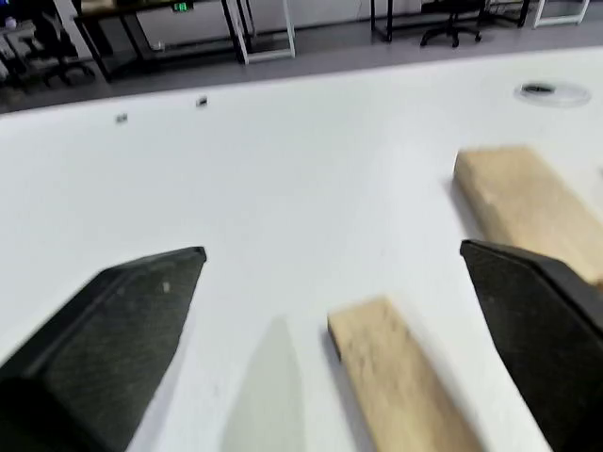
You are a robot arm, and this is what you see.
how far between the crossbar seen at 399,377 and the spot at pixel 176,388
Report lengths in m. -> That's roughly 0.090 metres.
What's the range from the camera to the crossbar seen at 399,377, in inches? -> The camera is 3.9 inches from the crossbar seen at 399,377.
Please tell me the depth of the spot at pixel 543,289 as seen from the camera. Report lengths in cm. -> Maybe 6.1 centimetres.
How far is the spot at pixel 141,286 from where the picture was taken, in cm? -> About 6.5 centimetres from the camera.
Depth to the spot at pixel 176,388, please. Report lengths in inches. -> It's roughly 4.6 inches from the lens.
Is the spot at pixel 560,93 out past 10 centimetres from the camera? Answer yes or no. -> yes
